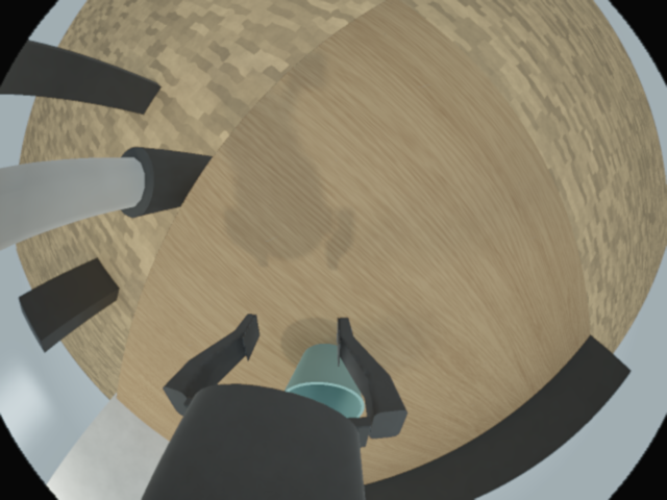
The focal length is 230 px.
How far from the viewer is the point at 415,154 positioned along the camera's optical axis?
0.20 m

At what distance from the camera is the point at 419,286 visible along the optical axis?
24.0 cm

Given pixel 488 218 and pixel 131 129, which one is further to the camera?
pixel 131 129

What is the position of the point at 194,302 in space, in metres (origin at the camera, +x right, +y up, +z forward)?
(-0.181, -0.069, 0.258)

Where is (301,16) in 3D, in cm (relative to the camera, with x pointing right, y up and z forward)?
(-15.7, 115.4, 71.1)

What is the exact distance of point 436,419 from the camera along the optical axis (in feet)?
1.04

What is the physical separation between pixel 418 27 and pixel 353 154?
179mm

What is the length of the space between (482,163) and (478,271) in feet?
0.41

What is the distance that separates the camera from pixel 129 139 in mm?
888

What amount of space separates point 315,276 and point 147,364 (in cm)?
40.4

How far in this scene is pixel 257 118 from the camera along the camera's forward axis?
0.20 meters

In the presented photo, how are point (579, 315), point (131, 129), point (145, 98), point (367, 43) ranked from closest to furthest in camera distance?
1. point (367, 43)
2. point (579, 315)
3. point (145, 98)
4. point (131, 129)

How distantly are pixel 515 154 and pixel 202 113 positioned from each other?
1.22 meters

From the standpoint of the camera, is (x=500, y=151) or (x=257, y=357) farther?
(x=257, y=357)

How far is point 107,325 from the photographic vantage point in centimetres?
131.4

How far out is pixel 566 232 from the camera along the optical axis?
21.3 centimetres

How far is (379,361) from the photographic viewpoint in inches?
10.70
